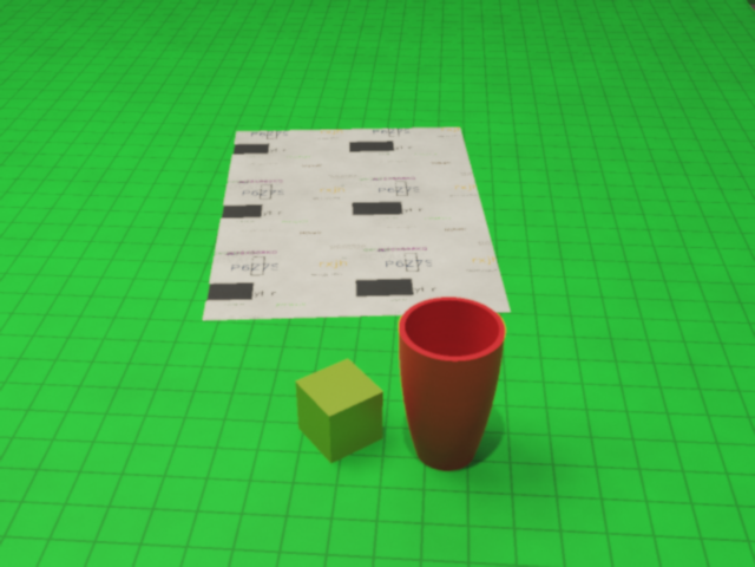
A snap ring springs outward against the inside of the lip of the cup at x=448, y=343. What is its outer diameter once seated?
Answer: 1.9 inches.
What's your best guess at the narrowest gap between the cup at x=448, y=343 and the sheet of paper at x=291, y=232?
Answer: 4.4 inches.
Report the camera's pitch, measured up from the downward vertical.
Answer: 56 deg.
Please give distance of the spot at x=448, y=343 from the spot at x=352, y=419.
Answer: 2.7 inches.
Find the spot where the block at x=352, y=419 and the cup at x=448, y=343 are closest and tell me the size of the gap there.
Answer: 0.5 inches.
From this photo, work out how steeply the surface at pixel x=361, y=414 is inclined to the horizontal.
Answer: 90 deg.
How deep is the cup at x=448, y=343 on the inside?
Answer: 3.3 inches.
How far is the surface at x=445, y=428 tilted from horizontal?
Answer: 82 deg.
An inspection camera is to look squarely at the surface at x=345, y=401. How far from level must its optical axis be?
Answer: 89 deg.
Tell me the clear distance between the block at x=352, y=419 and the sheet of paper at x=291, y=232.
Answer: 3.6 inches.
